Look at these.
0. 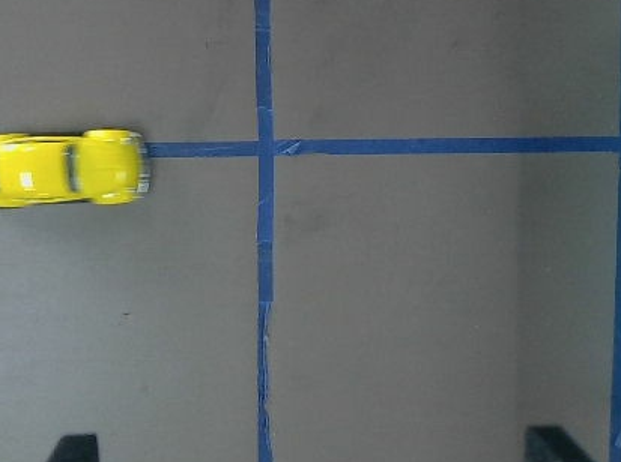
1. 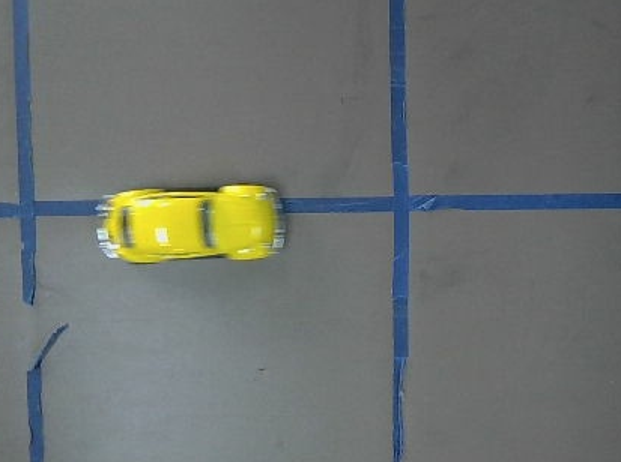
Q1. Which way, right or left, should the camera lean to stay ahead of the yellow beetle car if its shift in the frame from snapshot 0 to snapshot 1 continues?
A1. right

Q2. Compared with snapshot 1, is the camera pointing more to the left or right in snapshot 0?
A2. right

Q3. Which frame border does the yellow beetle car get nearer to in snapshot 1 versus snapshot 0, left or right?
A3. right

